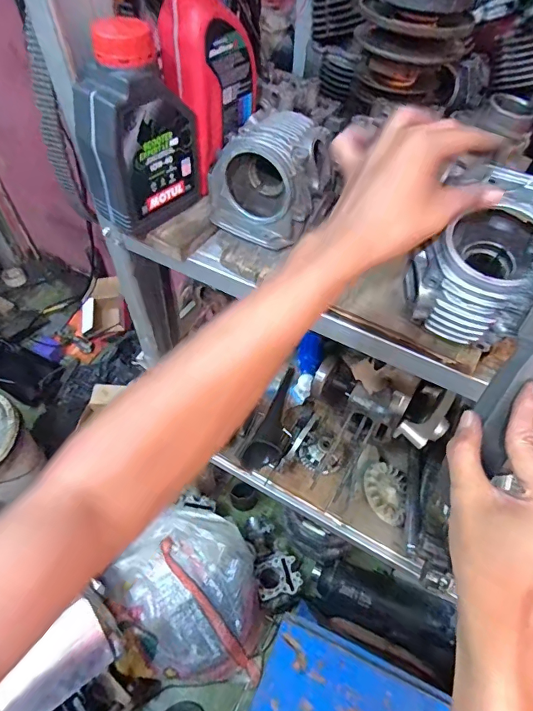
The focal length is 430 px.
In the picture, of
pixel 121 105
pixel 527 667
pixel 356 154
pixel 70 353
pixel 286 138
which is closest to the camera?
pixel 527 667

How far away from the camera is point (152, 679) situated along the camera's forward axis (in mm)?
1008

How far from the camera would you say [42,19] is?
1.241 ft

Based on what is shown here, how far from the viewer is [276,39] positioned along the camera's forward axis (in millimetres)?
810

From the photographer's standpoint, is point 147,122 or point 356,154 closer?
point 356,154

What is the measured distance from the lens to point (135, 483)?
0.278 metres

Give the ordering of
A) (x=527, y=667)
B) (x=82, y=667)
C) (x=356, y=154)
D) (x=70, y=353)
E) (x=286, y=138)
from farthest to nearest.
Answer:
(x=70, y=353) > (x=82, y=667) > (x=286, y=138) > (x=356, y=154) > (x=527, y=667)

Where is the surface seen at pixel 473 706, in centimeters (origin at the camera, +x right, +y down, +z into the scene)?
(12.2, 20.7, 25.6)

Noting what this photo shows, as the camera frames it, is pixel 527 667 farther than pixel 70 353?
No

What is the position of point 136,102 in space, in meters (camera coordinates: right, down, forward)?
(-0.121, -0.235, 0.404)

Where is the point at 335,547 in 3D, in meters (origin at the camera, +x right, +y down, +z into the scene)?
(0.195, 0.541, 1.220)

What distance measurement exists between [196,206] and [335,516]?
0.669 metres

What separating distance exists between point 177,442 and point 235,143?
331mm

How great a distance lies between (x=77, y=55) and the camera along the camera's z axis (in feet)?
1.331

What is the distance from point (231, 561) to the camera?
1106 mm

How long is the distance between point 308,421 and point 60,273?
5.125ft

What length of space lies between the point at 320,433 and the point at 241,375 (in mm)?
693

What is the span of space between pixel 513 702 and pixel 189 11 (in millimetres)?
590

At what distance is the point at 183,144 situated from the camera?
0.477 m

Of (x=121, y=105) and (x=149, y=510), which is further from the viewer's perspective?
(x=121, y=105)

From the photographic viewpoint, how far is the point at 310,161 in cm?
46.9

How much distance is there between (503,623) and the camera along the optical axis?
25.6 centimetres

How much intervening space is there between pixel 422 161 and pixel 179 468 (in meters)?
0.277
